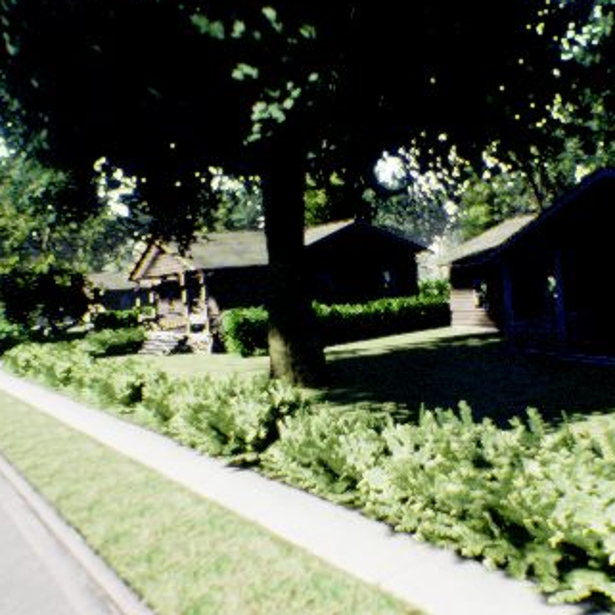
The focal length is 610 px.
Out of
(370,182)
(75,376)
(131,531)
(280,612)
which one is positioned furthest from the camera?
(75,376)

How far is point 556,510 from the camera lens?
6.03m

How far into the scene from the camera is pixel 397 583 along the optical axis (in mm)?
6372

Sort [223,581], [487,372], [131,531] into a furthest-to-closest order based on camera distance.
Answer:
[487,372] → [131,531] → [223,581]

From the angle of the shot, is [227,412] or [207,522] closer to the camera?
[207,522]

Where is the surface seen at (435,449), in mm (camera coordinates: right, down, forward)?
(1642, 1821, 7532)

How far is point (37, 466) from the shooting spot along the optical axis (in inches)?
515

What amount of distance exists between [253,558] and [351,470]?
2.01 metres

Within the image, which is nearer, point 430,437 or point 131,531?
point 430,437

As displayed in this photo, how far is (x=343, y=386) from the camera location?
19.3 m

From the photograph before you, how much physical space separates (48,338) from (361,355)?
3023 centimetres

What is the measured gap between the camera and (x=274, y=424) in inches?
452

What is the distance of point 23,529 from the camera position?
975 cm

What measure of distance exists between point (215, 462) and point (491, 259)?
1439 cm

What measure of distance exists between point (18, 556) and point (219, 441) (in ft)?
13.6

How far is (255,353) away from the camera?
3124cm

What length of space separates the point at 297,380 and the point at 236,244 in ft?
60.5

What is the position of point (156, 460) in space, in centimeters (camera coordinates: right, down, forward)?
(-299, 315, 1250)

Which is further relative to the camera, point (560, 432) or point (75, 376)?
point (75, 376)

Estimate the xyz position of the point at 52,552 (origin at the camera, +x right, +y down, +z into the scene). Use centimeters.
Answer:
(-350, 345, 870)

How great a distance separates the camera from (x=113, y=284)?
8088 cm

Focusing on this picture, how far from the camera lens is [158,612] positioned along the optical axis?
6433 millimetres

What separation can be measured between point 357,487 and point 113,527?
3599mm
